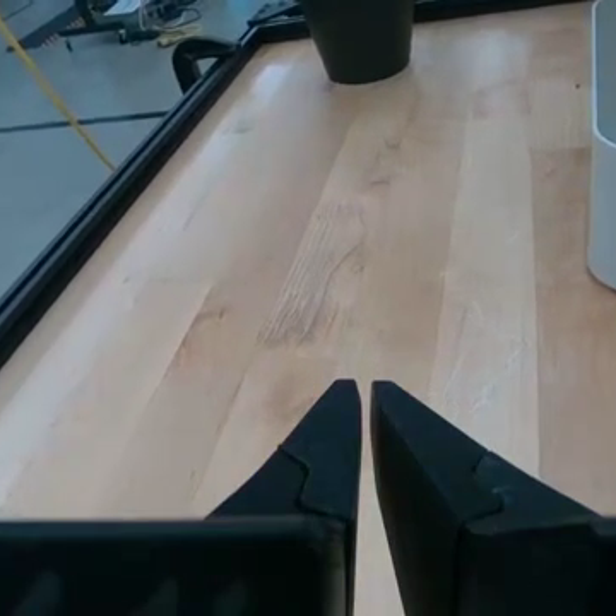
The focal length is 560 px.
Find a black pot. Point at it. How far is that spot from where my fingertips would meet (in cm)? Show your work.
Where the fingertips would meet: pixel (368, 410), depth ~ 11.0 cm
Black pot: pixel (360, 28), depth ~ 47.8 cm
Ahead = object depth - fingertip depth = 47.8 - 11.0 = 36.8 cm
Right of the fingertips ~ 2.7 cm
Down from the fingertips ~ -26.6 cm
Total distance = sqrt(ahead**2 + right**2 + down**2) = sqrt(36.8**2 + 2.7**2 + (-26.6)**2) = 45.5 cm
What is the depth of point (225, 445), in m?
0.26
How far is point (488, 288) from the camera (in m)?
0.29
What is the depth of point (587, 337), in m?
0.26
